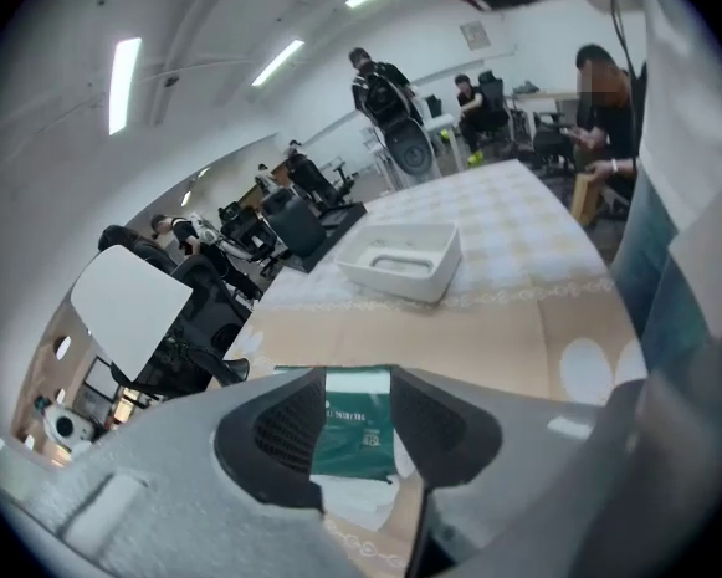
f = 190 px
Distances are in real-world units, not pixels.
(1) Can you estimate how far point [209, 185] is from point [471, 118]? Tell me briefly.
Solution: My estimate is 6.50 metres.
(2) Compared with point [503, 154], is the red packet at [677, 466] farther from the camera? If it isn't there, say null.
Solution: null
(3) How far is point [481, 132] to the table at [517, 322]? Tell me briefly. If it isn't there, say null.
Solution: Just about 3.38 metres.
